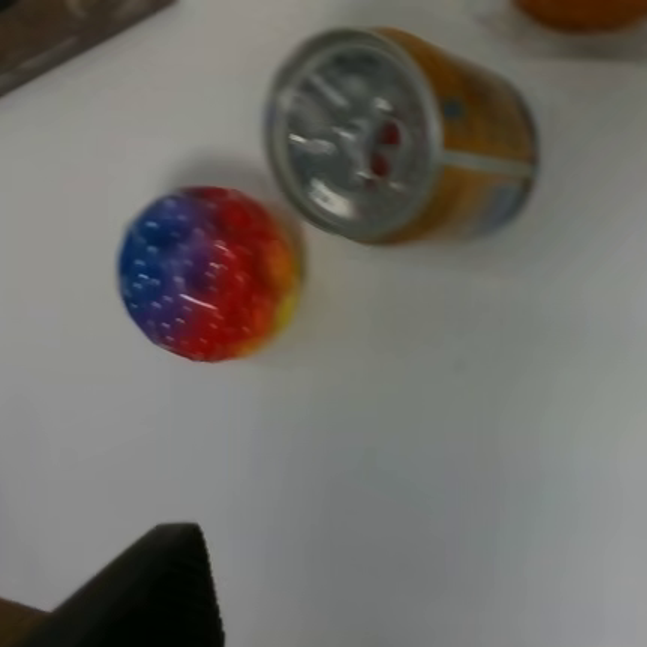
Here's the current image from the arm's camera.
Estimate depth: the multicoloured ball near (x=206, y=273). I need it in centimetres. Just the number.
33.6
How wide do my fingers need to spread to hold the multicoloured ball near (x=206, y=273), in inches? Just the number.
2.6
